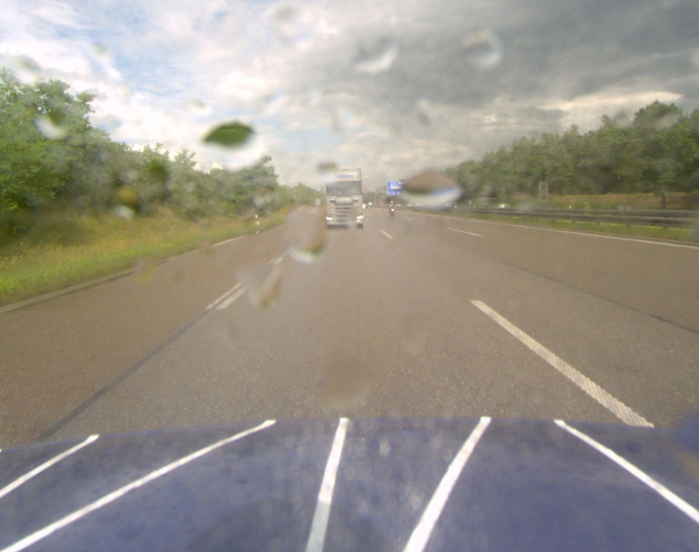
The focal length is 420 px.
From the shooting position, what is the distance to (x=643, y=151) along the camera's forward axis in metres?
59.4

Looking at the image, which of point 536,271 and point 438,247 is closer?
point 536,271

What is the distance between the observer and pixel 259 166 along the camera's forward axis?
170 feet

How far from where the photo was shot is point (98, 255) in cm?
1541

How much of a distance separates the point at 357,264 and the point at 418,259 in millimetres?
1860

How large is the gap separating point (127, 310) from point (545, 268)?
8714 millimetres

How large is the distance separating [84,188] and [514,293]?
2390 centimetres

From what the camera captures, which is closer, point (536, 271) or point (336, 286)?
point (336, 286)

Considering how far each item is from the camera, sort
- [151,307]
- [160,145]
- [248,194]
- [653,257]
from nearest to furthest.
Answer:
1. [151,307]
2. [653,257]
3. [160,145]
4. [248,194]

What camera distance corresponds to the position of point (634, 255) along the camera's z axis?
1133cm

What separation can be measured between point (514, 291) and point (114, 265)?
10181 mm

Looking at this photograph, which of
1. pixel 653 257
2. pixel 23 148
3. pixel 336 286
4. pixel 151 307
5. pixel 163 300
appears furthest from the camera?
pixel 23 148

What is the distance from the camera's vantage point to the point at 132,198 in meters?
26.0

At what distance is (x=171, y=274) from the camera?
10.8 metres

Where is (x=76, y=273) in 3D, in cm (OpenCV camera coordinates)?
(-677, -12, 1040)

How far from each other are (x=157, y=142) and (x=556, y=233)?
31.2 m

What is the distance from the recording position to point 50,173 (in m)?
15.9

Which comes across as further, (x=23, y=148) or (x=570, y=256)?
(x=23, y=148)

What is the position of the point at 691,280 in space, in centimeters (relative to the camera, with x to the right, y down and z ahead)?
(653, 4, 819)

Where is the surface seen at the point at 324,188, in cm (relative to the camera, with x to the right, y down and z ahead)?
(-165, -569, 2625)

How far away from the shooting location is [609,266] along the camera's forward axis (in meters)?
9.88

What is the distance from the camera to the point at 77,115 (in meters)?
21.4

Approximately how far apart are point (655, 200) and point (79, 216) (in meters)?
82.2
